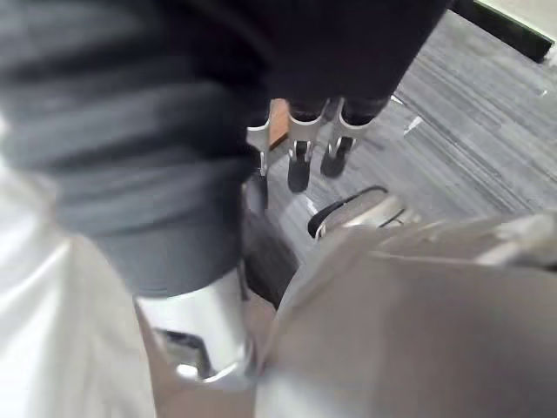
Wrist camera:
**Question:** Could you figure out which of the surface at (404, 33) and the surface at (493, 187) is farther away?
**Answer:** The surface at (493, 187).

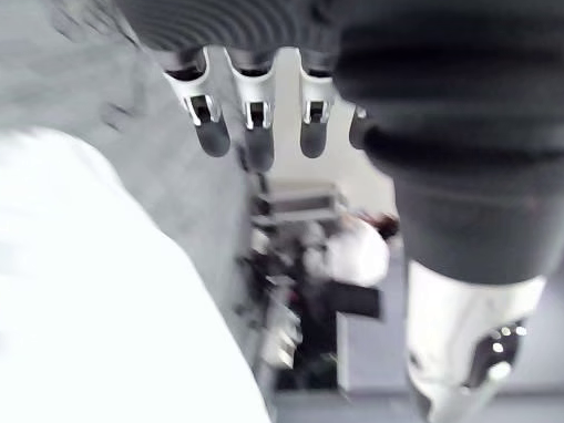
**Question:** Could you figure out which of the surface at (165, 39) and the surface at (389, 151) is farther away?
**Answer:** The surface at (165, 39).

